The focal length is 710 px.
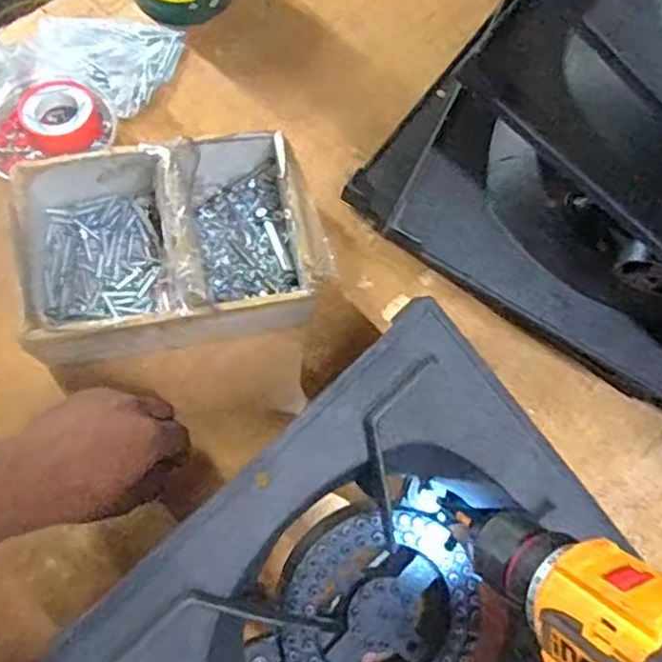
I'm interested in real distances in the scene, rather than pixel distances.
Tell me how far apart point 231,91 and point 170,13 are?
0.10 meters

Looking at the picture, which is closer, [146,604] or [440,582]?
[146,604]

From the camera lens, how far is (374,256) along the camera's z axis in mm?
618

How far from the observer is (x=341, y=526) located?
0.47 m

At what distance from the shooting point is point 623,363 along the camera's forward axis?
560 millimetres

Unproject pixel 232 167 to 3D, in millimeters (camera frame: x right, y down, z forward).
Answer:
(-86, -144, 607)

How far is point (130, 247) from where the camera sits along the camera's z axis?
1.920ft

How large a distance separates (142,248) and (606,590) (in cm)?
42.3

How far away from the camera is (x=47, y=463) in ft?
1.45

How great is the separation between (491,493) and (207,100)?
42.7cm

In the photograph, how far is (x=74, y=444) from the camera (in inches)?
17.73

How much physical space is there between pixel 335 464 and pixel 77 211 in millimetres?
320

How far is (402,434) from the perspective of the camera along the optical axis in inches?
17.16

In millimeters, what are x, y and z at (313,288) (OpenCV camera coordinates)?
(-13, -32, 519)

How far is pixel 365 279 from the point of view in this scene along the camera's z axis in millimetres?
609

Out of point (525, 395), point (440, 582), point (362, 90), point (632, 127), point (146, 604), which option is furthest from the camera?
point (362, 90)

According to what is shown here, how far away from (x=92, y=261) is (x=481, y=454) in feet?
1.13

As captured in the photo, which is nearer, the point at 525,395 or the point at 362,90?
the point at 525,395

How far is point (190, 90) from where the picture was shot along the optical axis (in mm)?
649

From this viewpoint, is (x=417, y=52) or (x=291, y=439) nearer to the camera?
(x=291, y=439)

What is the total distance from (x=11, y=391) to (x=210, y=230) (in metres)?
0.20

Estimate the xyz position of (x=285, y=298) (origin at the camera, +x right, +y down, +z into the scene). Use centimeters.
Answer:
(-3.4, -2.5, 52.1)

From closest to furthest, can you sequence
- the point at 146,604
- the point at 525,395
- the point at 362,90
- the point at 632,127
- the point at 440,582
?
1. the point at 146,604
2. the point at 632,127
3. the point at 440,582
4. the point at 525,395
5. the point at 362,90
